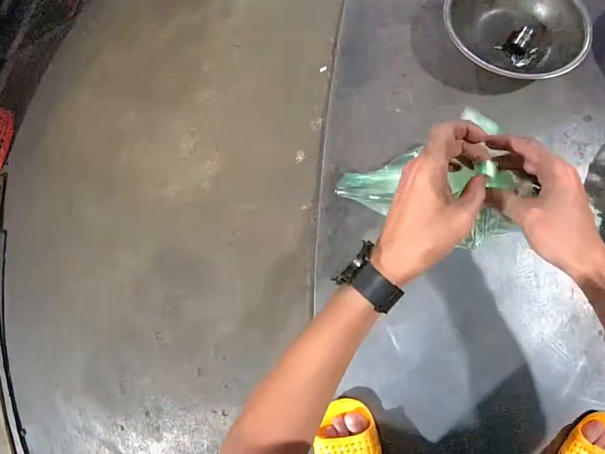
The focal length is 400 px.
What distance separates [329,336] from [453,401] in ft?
0.910

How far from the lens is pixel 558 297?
42.4cm

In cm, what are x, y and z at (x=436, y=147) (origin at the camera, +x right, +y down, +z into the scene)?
(9.7, -6.1, 28.3)

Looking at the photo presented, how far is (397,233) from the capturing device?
28.9 centimetres

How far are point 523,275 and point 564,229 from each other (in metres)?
0.213

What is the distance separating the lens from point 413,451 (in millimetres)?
455

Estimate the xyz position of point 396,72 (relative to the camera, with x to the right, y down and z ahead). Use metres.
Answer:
(0.118, -0.220, 0.523)

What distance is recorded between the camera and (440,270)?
47.3cm

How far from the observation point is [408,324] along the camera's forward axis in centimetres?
47.7

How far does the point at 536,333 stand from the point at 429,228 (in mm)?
276

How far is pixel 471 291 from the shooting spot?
45.5 cm

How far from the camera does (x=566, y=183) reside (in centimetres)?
26.1

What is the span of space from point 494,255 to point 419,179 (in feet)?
0.785

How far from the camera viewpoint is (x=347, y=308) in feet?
0.946

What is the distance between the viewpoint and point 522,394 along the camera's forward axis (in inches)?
16.48

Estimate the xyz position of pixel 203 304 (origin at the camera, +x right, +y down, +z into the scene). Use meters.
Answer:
(-0.160, 0.114, 0.609)
